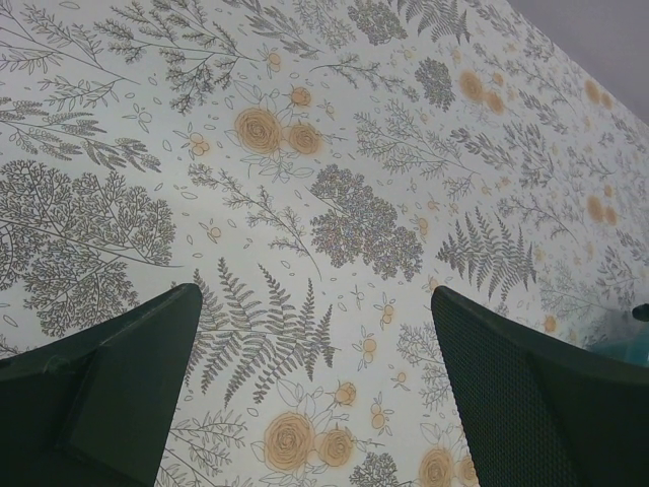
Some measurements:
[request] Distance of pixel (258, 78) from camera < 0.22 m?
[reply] no
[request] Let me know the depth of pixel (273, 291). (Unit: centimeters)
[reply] approx. 30.0 cm
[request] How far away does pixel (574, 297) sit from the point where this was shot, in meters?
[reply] approx. 0.486 m
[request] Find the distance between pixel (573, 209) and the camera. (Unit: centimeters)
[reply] approx. 52.3 cm
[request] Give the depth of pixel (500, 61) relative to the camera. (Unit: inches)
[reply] approx. 19.9 in
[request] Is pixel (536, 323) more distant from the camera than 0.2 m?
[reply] yes
